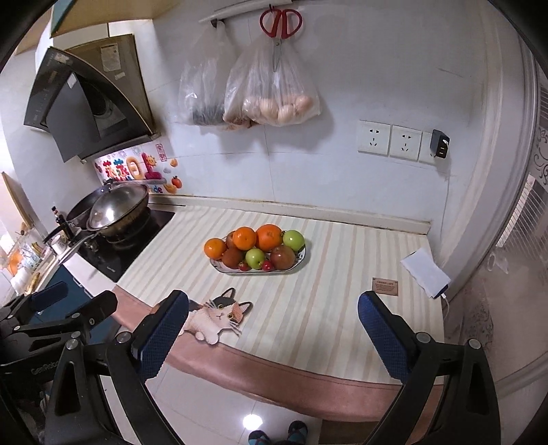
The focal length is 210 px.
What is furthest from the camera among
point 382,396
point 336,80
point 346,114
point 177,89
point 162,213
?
point 162,213

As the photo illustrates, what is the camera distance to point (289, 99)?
418mm

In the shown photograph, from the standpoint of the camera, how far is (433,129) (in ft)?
1.264

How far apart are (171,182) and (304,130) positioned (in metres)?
0.626

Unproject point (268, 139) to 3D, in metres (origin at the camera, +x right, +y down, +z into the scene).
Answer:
(-0.013, -0.276, 0.587)

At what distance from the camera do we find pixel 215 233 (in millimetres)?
722

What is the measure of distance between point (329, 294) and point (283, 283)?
0.123m

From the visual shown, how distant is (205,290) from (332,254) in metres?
0.370

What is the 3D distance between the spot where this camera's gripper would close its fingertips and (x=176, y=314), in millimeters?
61

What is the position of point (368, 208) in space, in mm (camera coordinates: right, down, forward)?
(306, -77, 631)

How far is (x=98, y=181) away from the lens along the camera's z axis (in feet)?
3.469

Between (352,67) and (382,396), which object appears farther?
(352,67)

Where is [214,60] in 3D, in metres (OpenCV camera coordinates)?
(-0.138, -0.411, 0.367)

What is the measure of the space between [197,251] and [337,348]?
0.512 metres

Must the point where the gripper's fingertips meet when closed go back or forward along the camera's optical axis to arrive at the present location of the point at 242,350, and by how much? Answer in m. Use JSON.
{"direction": "forward", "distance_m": 0.282}

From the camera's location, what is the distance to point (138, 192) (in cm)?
72.0

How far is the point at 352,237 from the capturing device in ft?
2.069

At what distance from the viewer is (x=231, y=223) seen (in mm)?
756

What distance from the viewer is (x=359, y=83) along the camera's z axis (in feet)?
1.279

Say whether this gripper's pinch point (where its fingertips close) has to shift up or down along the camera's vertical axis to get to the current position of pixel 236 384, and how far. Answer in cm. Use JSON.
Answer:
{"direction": "down", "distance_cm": 27.9}

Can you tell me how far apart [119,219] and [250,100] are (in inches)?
23.25

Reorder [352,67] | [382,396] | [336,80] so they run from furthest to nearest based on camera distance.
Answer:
[336,80]
[352,67]
[382,396]

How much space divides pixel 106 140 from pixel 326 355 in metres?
1.127

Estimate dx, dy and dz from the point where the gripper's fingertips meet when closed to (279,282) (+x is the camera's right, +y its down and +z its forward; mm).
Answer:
(17, 94, 413)

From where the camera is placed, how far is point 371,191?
58.8cm

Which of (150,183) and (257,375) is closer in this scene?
(257,375)
